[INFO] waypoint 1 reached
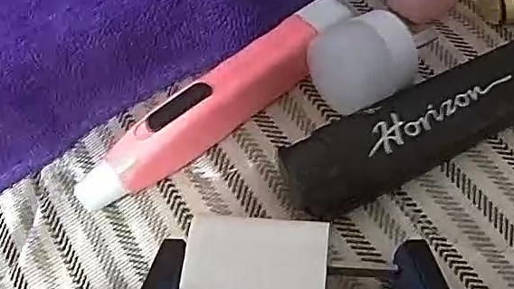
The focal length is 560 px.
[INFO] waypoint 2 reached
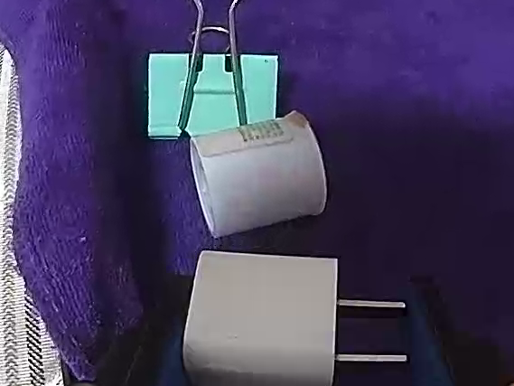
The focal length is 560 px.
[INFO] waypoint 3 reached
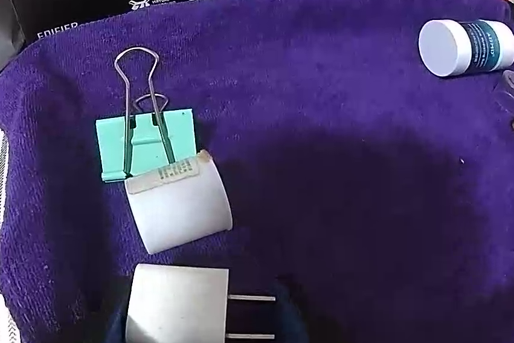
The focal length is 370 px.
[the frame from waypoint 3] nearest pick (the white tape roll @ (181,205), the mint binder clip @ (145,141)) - the white tape roll
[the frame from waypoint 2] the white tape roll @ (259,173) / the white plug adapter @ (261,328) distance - 2 in
